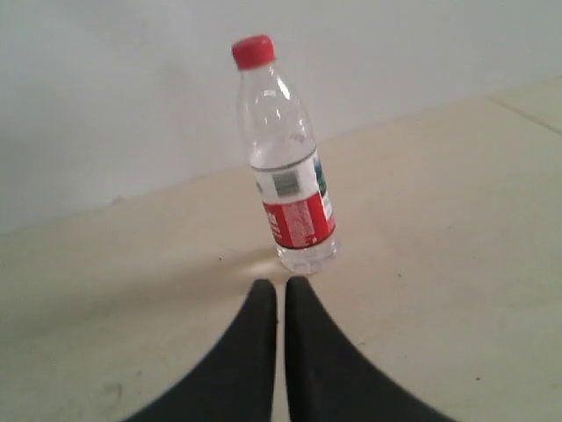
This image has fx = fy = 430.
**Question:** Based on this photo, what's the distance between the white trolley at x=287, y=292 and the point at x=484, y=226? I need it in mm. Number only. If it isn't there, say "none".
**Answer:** none

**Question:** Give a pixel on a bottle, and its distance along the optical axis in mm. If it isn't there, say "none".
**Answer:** x=290, y=176, 366 mm

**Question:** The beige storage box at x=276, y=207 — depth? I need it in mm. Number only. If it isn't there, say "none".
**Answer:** none

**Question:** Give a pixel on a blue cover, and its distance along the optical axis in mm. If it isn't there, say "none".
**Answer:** none

